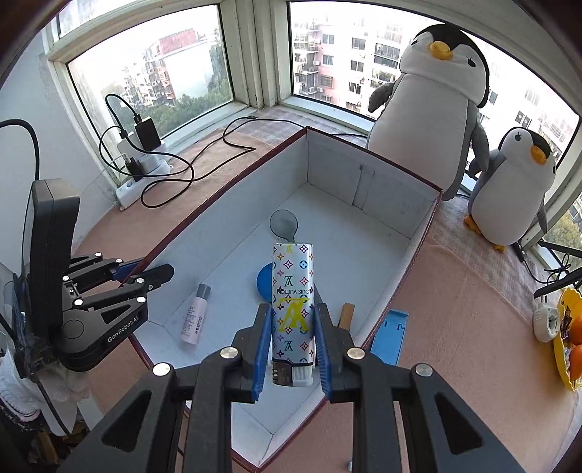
Operator: Can you tell me whether the spot at pixel x=315, y=253 or the spot at pixel x=167, y=111 is closer to the camera?
Robot: spot at pixel x=315, y=253
Operator: What distance is the spot at pixel x=318, y=249 from the camera at, in m? Leave out the unit.
Robot: 0.287
Operator: How far away from the viewer does the spot at pixel x=325, y=83 sit, in m? Leave out the unit.
Robot: 0.429
Operator: Please tell me the depth of the spot at pixel x=242, y=179 as seen from the camera. Give it in m. Leave out the unit.
Robot: 0.226
Operator: What's farther from the viewpoint: the spot at pixel x=415, y=81 or the spot at pixel x=374, y=139?
Robot: spot at pixel x=374, y=139
